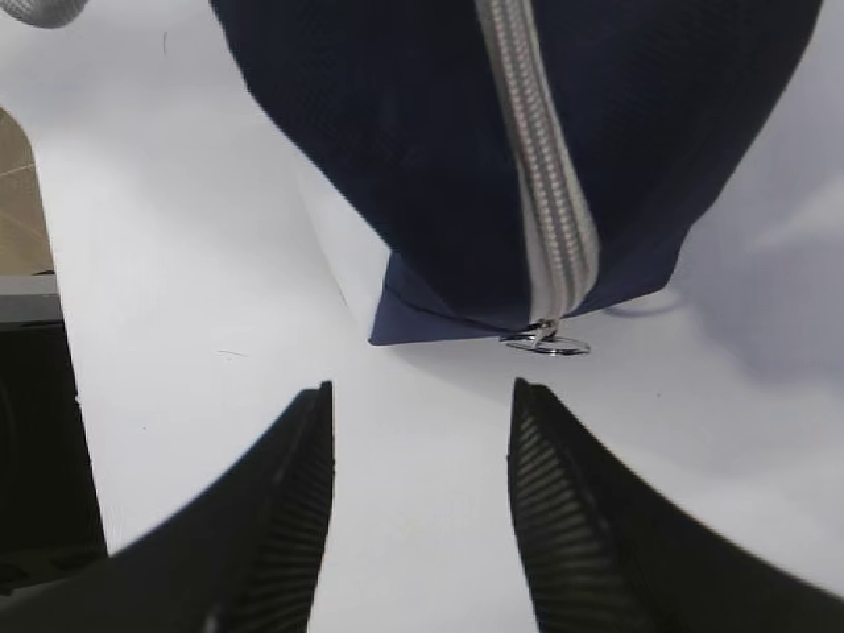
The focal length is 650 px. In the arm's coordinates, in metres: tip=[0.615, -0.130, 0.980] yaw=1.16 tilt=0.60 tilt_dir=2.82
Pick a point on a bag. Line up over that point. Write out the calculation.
Bag: at (526, 131)
Going straight down, the gripper lands at: (434, 412)
Error right in the image ~ 0.021 m
Error up in the image ~ 0.055 m
Image right, in the arm's axes = (cos(yaw), sin(yaw)) = (cos(1.16), sin(1.16)) = (0.399, 0.917)
Image up, in the arm's axes = (-sin(yaw), cos(yaw)) = (-0.917, 0.399)
Move = error right * image right + error up * image up = 0.021 * (0.399, 0.917) + 0.055 * (-0.917, 0.399) = (-0.042, 0.041) m
New position = tip + move = (0.615, -0.130) + (-0.042, 0.041) = (0.573, -0.089) m
Length of the move = sqrt((-0.042)**2 + 0.041**2) = 0.059 m
Already lined up (within 0.02 m)? 0.059 >= 0.02, so no
